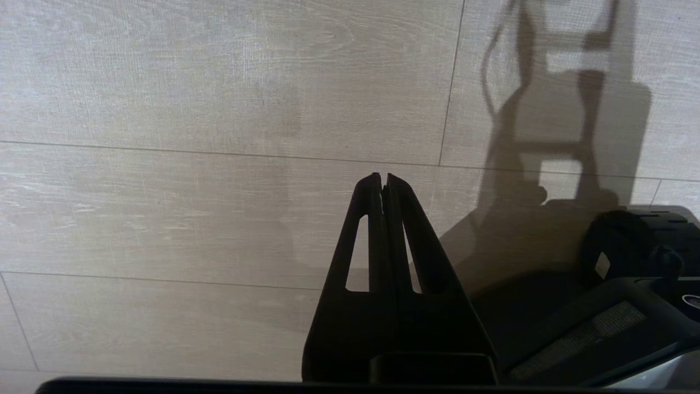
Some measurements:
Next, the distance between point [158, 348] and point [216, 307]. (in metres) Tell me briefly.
Measured point to point, point [158, 348] and point [216, 307] are 0.138 metres apart.
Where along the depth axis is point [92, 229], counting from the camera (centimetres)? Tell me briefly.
Looking through the camera, point [92, 229] is about 49.2 centimetres away.
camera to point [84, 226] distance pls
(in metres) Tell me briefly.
Looking through the camera, point [84, 226] is about 0.490 metres away.
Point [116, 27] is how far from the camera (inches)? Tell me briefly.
Seen from the camera, point [116, 27] lies at a depth of 15.4 inches.
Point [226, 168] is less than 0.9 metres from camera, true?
yep
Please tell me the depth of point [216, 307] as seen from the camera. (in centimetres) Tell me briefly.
In this image, the depth of point [216, 307] is roughly 53.8 centimetres.
